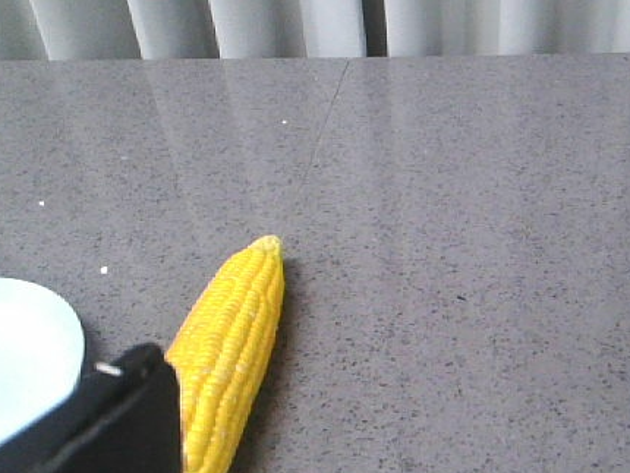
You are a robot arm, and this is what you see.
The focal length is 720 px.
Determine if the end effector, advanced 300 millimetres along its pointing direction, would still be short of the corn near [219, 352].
No
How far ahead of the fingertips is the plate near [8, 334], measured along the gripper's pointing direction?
That'd be 26.1 centimetres.
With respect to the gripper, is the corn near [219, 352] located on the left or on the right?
Left, that's it.
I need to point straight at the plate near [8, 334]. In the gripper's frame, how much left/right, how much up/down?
Move the gripper 22.7 centimetres left and 15.1 centimetres down.
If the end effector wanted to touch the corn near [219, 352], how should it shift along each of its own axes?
Using the gripper's own axes, the move from the fingertips to the corn near [219, 352] is 8.8 centimetres left, 11.8 centimetres down and 19.2 centimetres forward.
